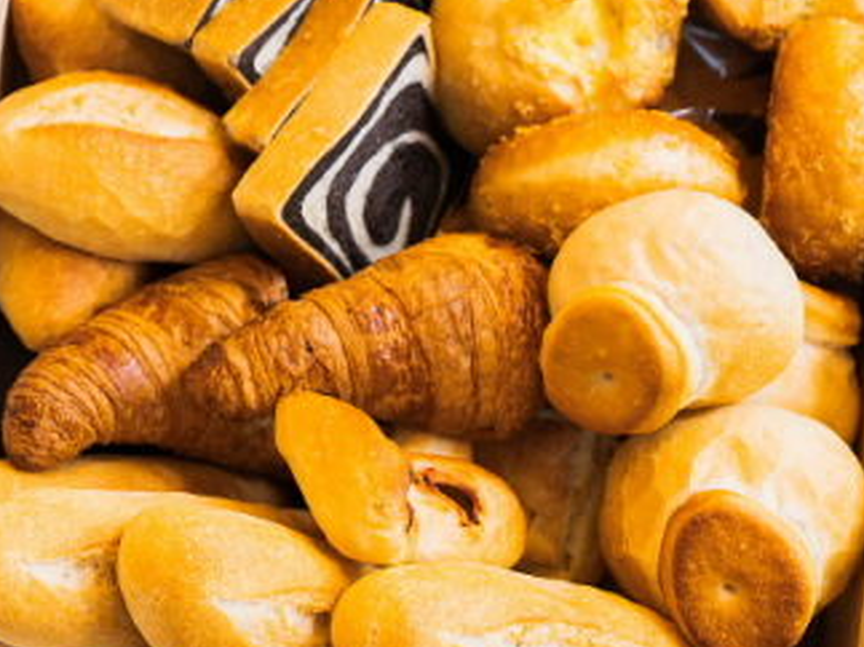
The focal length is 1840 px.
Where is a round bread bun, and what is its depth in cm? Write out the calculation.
Pixel: (592, 172)
Edge pixels: (469, 199), (726, 148)
Span in the image = √((726 − 469)² + (199 − 148)²) = 262 px
True span ≈ 8.8 cm
Depth = focal length × true span ÷ span in the image = 1840 × 8.8 ÷ 262 = 61.8 cm
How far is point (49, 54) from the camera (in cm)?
70.0
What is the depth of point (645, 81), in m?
0.655
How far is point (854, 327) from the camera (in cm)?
61.7
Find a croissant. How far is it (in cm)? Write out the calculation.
Pixel: (399, 343)
Edge pixels: (185, 378), (544, 322)
Span in the image = √((544 − 185)² + (378 − 322)²) = 363 px
True span ≈ 11.8 cm
Depth = focal length × true span ÷ span in the image = 1840 × 11.8 ÷ 363 = 59.8 cm
